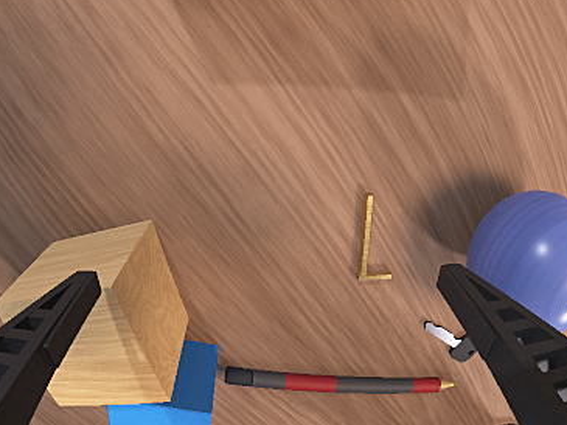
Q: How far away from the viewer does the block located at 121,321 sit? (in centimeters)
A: 11.1 centimeters
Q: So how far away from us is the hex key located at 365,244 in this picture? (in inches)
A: 6.5 inches
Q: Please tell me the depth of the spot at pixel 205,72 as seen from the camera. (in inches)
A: 5.4 inches
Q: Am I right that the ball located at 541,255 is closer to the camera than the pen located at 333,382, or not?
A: yes
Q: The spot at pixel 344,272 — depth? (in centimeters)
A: 17.3 centimeters
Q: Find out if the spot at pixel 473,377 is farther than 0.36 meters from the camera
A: no
